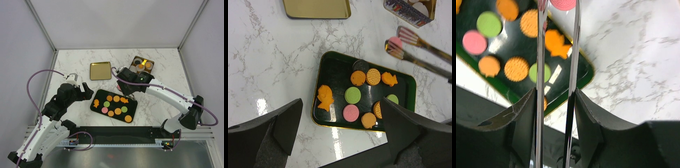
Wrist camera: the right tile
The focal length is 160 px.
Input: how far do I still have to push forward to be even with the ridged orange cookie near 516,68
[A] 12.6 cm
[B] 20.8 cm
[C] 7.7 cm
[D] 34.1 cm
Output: A
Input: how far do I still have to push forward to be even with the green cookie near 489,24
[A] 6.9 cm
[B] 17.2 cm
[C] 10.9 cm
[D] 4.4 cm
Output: B
